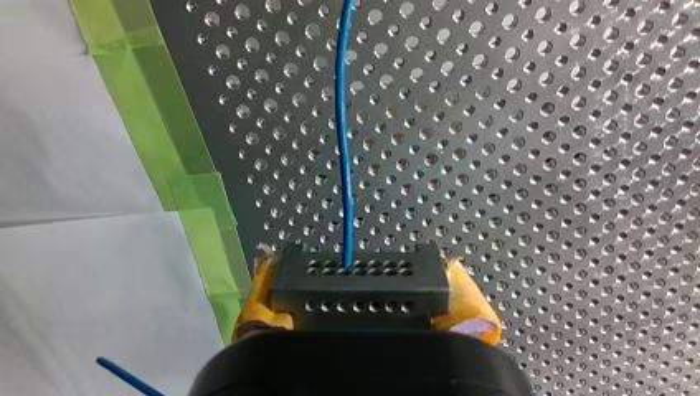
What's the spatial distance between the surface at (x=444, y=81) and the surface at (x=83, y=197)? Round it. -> Roughly 28 cm
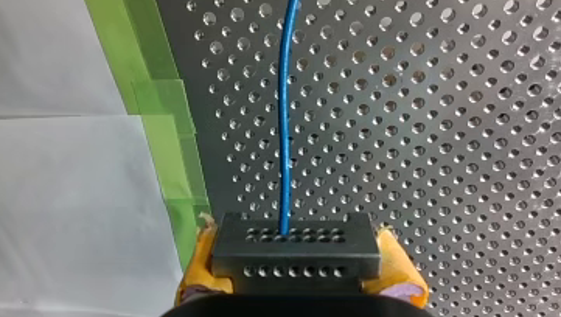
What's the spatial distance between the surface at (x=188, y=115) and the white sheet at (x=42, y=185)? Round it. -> Roughly 17 cm
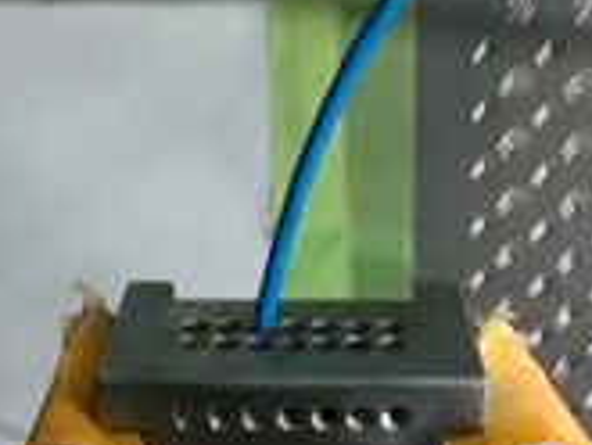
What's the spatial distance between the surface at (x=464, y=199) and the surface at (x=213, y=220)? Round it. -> Roughly 10 cm
